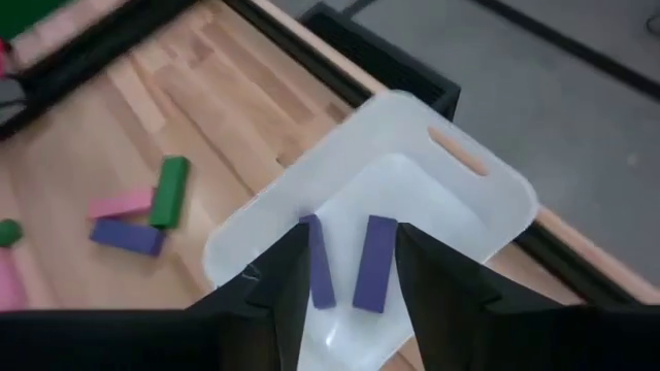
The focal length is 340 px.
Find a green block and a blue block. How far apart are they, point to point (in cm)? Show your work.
Green block: pixel (170, 191), depth ≈ 33.7 cm
Blue block: pixel (138, 238), depth ≈ 32.1 cm
Gap in the image plane ≈ 5.1 cm
Depth gap = 33.7 − 32.1 = 1.6 cm
Total distance = √(gap in the image plane² + depth gap²) = √(5.1² + 1.6²) = 5.3 cm
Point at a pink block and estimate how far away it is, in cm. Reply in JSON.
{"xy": [131, 202], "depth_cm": 33.9}
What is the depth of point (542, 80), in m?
1.270
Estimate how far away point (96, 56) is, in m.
0.446
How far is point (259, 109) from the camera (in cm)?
37.7
